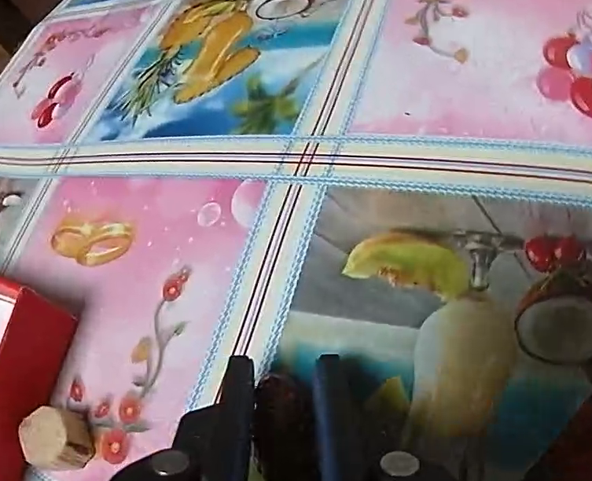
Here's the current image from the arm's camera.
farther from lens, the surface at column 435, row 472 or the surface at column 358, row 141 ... the surface at column 358, row 141
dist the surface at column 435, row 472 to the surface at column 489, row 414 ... 3.8 cm
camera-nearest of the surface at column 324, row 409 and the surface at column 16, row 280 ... the surface at column 324, row 409
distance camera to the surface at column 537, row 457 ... 9.7 cm
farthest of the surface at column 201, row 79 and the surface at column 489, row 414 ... the surface at column 201, row 79
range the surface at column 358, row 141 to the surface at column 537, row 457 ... 11.7 cm
